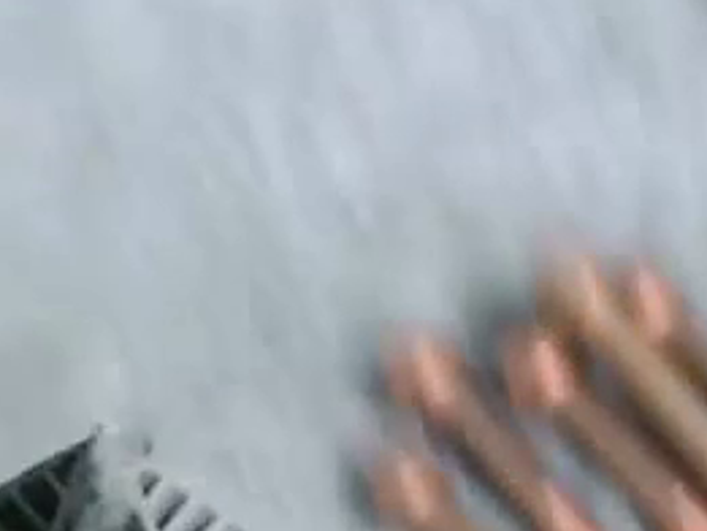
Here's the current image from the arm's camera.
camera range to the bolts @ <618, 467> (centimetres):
25
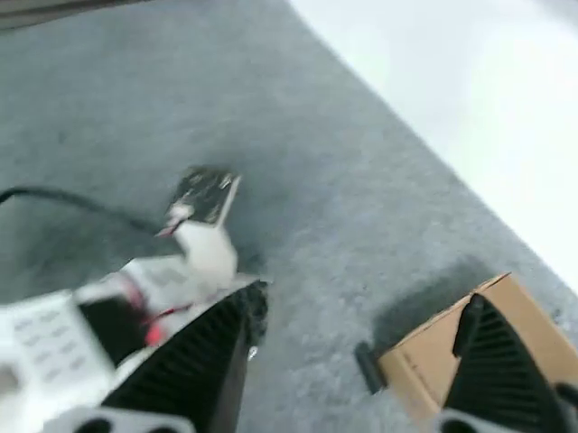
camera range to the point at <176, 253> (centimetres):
40
